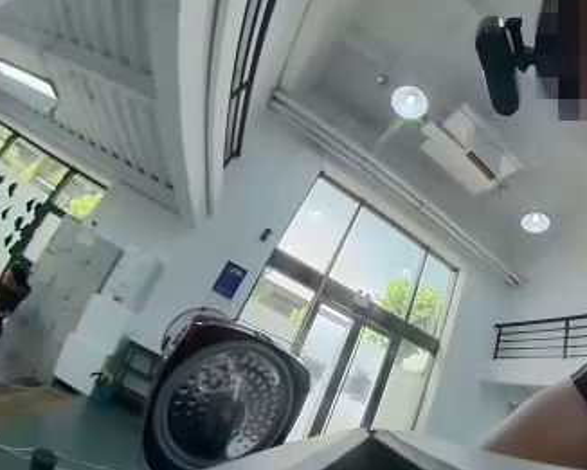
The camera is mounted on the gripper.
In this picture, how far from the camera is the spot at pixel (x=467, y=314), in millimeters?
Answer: 4554 millimeters
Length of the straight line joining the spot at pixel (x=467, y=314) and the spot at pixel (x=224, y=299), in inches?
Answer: 178.8 inches
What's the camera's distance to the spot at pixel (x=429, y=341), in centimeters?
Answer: 442.1 centimeters
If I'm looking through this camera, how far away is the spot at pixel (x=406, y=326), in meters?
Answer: 4.432 meters
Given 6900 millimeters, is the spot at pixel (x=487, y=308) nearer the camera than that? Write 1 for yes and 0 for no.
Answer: 1
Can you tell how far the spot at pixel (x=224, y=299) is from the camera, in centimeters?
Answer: 368.6 centimeters
